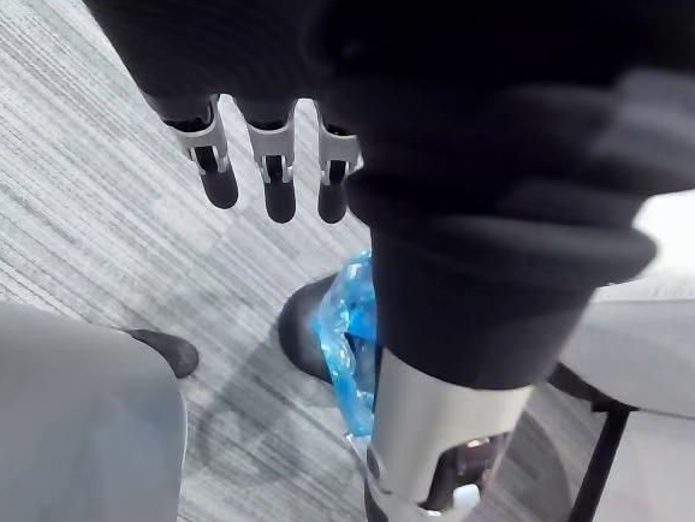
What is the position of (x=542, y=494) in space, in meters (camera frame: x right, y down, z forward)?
(0.441, 0.529, 0.810)

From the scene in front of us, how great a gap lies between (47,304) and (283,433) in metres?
0.374

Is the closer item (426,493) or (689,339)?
(426,493)

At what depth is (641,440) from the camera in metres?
0.882

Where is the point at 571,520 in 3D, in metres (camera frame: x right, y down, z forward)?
(0.533, 0.616, 0.848)

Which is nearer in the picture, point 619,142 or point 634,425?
point 619,142

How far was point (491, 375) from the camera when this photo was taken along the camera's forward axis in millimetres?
69

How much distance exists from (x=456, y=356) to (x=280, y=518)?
2.109 ft

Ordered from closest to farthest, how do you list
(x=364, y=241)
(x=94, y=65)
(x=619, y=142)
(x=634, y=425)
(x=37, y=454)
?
(x=619, y=142), (x=37, y=454), (x=94, y=65), (x=364, y=241), (x=634, y=425)

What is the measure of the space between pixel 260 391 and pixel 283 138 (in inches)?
20.31

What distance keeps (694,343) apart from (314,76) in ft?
2.328

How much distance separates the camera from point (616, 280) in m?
0.060

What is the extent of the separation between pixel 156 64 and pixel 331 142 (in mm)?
62

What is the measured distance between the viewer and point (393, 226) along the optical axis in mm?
61

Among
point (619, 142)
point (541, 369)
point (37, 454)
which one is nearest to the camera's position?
point (619, 142)

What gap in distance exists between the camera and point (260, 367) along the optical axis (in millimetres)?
575

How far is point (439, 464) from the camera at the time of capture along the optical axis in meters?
0.084

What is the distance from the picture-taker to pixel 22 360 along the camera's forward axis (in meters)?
0.130

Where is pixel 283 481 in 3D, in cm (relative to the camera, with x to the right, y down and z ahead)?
(-10.3, 35.1, 57.3)

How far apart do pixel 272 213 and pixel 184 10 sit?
0.116 metres

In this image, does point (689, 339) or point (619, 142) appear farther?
point (689, 339)

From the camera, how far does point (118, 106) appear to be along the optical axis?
0.523 m

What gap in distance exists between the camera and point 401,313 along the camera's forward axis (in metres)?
0.070
